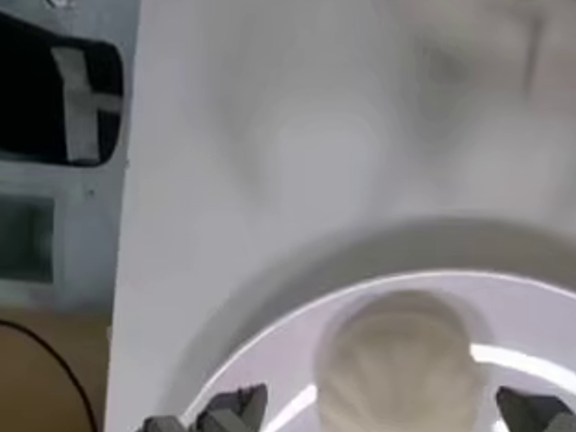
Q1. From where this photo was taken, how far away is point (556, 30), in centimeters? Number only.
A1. 16.8

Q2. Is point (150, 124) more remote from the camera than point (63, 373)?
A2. No.

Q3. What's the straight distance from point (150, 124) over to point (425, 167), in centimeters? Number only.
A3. 14.4

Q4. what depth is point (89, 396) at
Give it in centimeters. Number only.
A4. 112.4

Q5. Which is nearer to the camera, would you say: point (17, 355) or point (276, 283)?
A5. point (276, 283)

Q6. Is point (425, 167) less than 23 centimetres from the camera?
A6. No.

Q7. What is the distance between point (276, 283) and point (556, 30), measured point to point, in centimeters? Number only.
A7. 18.8

